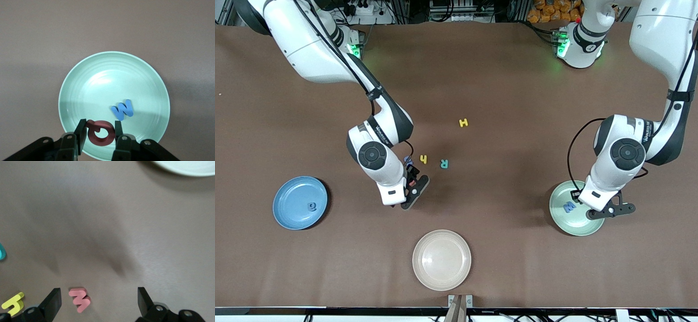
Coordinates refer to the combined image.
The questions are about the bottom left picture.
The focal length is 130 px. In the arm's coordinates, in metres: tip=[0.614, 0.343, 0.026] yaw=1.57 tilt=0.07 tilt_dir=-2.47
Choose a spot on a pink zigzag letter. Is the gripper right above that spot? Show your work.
Pink zigzag letter: pixel (80, 298)
Where the gripper would land: (101, 281)
Offset right in the image ≈ -0.031 m
Offset up in the image ≈ -0.023 m
Image right, in the arm's axes = (cos(yaw), sin(yaw)) = (cos(1.57), sin(1.57)) = (0.001, 1.000)
Image up, in the arm's axes = (-sin(yaw), cos(yaw)) = (-1.000, 0.001)
Move = offset right × image right + offset up × image up = -0.031 × (0.001, 1.000) + (-0.023) × (-1.000, 0.001) = (0.023, -0.031) m
Target = tip + move = (0.614, 0.343) + (0.023, -0.031) = (0.637, 0.312) m
Distance to move = √(0.023² + (-0.031)²) = 0.039 m
Lined up (within 0.02 m)? 0.039 ≥ 0.02, so no
